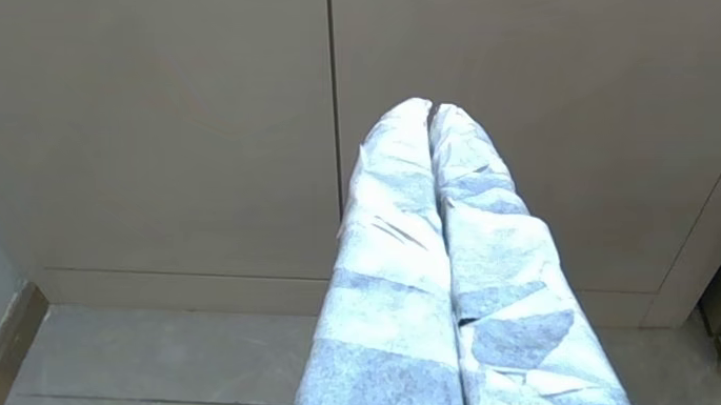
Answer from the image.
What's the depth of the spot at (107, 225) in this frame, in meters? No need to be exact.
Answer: 0.94 m.
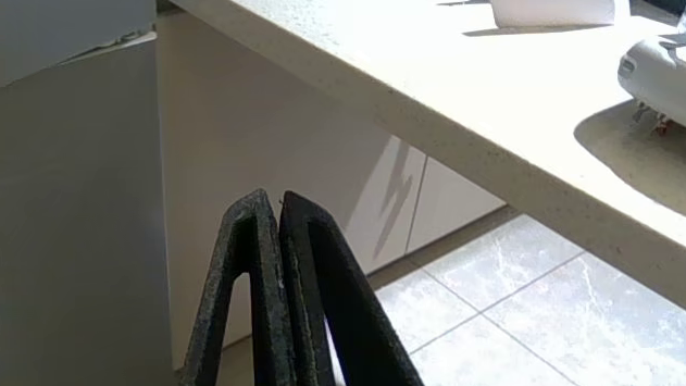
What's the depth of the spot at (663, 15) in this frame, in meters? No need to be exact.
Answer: 0.85 m.
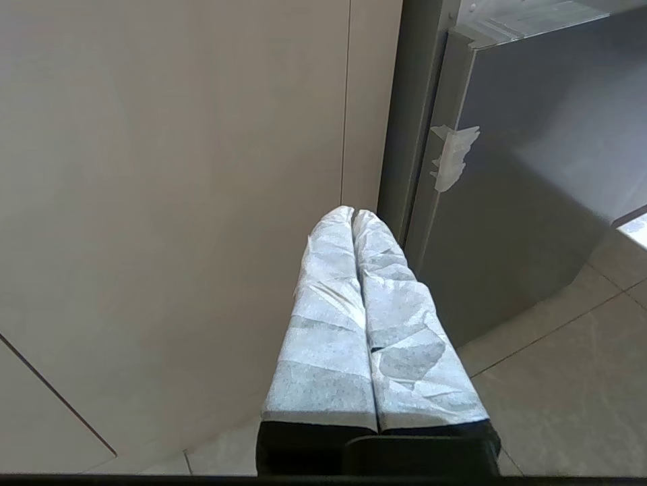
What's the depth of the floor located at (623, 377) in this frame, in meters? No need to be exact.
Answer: 1.07 m.
